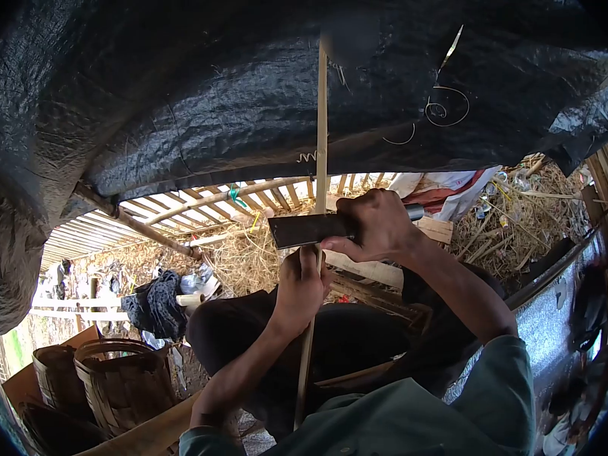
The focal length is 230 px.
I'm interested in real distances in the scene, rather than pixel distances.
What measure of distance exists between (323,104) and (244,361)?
0.35 metres

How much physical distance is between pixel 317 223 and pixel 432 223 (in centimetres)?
79.6

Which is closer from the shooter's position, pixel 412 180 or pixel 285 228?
pixel 285 228

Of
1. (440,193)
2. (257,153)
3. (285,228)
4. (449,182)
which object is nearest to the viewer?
(285,228)

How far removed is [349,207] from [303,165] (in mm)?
454

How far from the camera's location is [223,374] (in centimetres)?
26.7

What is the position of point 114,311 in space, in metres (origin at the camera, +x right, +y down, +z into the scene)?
(-1.578, 0.707, 1.376)

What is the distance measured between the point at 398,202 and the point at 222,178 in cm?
61.9

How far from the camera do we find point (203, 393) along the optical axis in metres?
0.27

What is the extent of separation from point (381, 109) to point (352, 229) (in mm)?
274

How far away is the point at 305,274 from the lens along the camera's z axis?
0.26 meters

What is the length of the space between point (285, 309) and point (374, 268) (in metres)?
0.71

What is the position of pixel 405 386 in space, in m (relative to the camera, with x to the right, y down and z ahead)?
(0.175, 0.271, 0.303)

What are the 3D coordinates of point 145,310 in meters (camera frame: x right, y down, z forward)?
(-0.974, 0.512, 1.135)

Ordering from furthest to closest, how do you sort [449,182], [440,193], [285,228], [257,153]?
1. [440,193]
2. [449,182]
3. [257,153]
4. [285,228]

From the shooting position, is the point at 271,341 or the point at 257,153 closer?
the point at 271,341

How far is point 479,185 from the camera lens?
834 millimetres

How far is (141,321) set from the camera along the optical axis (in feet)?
3.66

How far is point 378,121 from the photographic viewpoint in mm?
417

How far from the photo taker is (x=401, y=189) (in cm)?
109.9

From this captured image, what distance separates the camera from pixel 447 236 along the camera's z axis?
83.7 centimetres

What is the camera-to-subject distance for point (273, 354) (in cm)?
26.1
